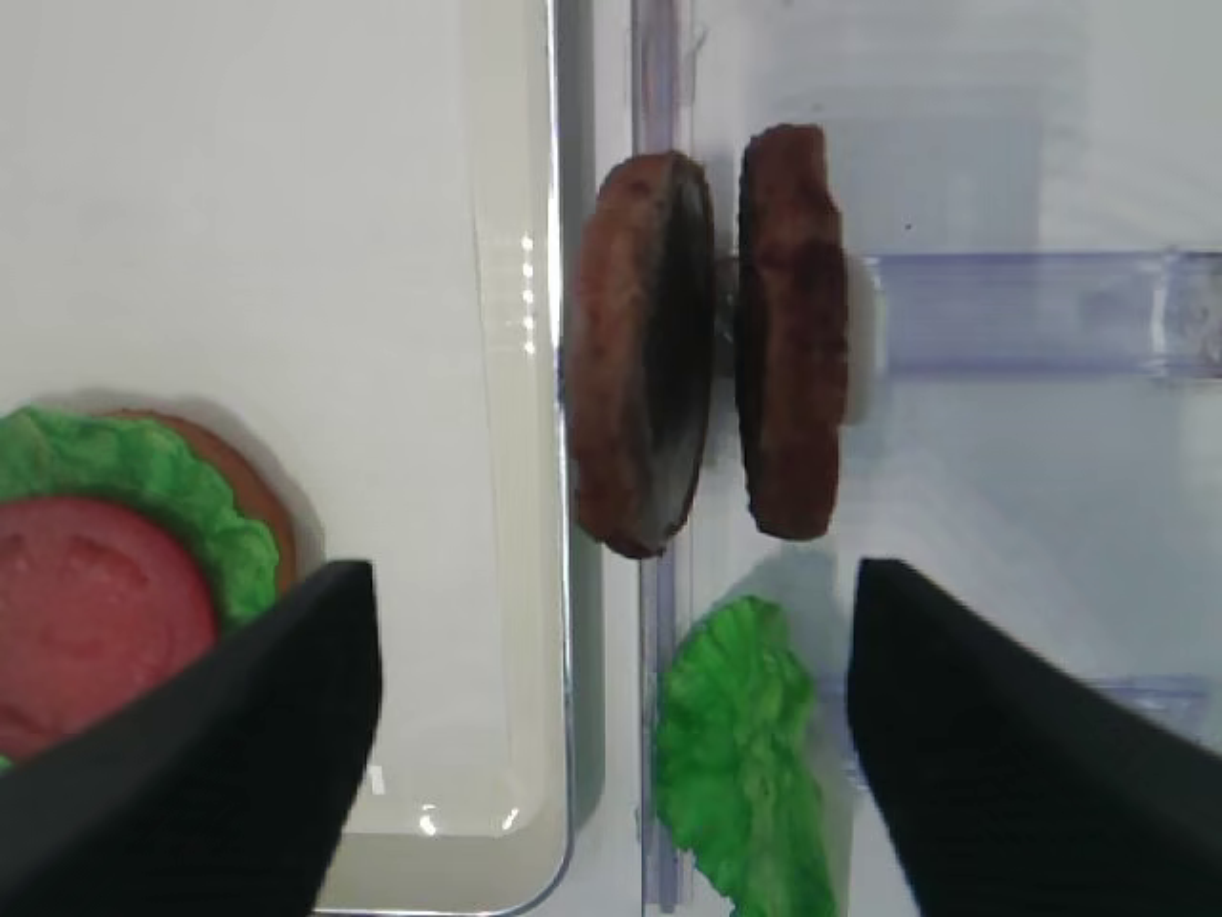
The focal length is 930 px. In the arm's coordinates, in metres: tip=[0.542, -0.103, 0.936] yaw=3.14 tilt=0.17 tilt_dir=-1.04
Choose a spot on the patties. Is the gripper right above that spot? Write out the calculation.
Patties: pixel (793, 325)
Spot straight below the gripper: (639, 482)
Error right in the image ≈ 0.028 m
Error up in the image ≈ 0.032 m
Image right, in the arm's axes = (cos(yaw), sin(yaw)) = (cos(3.14), sin(3.14)) = (-1.000, 0.002)
Image up, in the arm's axes = (-sin(yaw), cos(yaw)) = (-0.002, -1.000)
Move = error right × image right + error up × image up = 0.028 × (-1.000, 0.002) + 0.032 × (-0.002, -1.000) = (-0.028, -0.032) m
Goal = tip + move = (0.542, -0.103) + (-0.028, -0.032) = (0.514, -0.135) m
Distance to move = √((-0.028)² + (-0.032)²) = 0.043 m
Lined up (within 0.02 m)? 0.043 ≥ 0.02, so no
